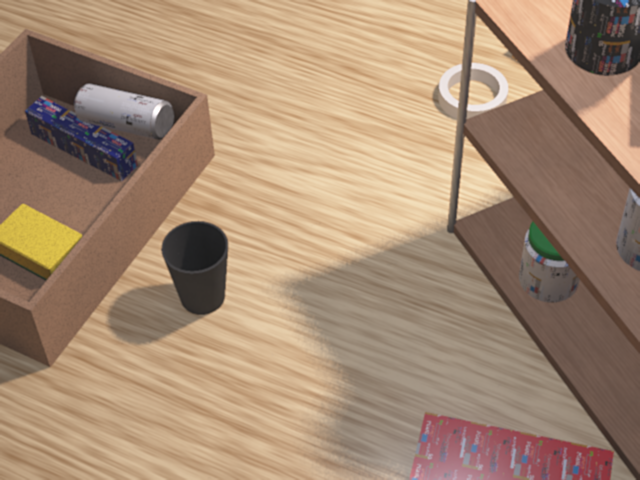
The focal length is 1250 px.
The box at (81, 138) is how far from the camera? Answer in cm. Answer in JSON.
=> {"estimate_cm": 172}
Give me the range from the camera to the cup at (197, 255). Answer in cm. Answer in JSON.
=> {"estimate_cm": 159}
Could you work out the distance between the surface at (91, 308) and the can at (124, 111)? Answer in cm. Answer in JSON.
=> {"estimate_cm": 27}
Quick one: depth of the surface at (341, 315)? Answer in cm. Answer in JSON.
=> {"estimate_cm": 159}
